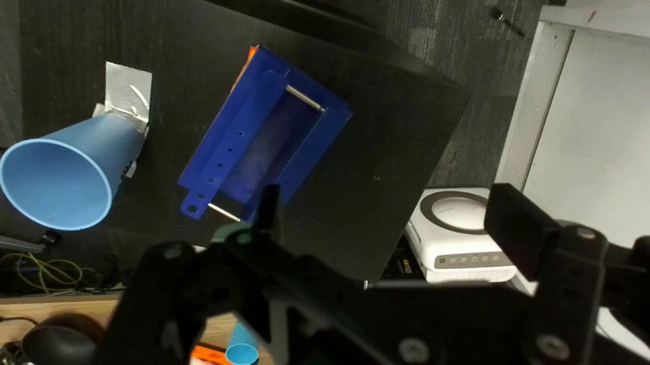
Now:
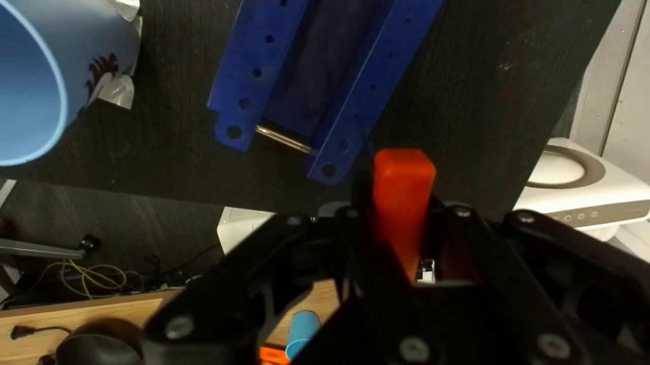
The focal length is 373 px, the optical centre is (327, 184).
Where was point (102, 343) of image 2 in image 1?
[64, 335]
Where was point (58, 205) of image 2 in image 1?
hidden
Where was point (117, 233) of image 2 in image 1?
[79, 231]
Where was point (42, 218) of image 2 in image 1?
[6, 210]
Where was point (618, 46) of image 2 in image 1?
[532, 120]
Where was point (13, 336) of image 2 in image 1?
out of view
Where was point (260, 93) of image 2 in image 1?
[215, 189]
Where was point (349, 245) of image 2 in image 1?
on the gripper
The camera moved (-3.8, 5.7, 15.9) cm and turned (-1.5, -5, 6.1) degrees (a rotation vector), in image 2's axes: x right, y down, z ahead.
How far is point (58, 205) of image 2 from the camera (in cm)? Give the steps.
Match in image 1: hidden, so can't triangulate
Depth ≈ 129.8 cm
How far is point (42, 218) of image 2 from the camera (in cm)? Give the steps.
Match in image 1: (6, 210)
Lens distortion: small
Corrected for the turn = (6, 210) rotated by (1.5, 5, -6.1) degrees = (63, 229)
Disparity in x = 63 - 42 = 21 px
Pixels from centre = 63 - 327 = -264 px
Depth = (focal length × move right - pixels from centre × move ahead) / disparity = (373 × (-3.8) - (-264) × 15.9) / 21 = (-1417.4 - (-4197.6)) / 21 = 2780.2 / 21 = 132.4 cm
